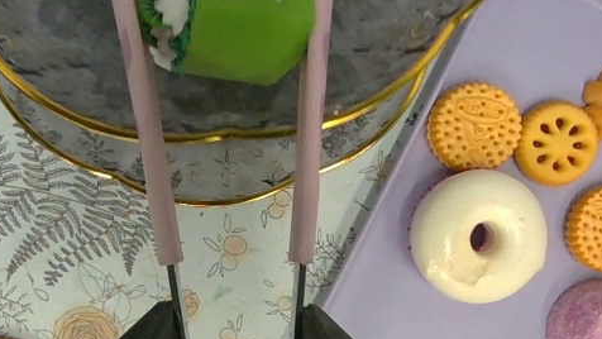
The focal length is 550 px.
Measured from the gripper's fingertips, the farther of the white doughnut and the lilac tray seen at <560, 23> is the lilac tray.
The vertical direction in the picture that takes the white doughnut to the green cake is up.
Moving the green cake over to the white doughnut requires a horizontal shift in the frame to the right.
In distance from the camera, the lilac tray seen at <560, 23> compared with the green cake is farther.
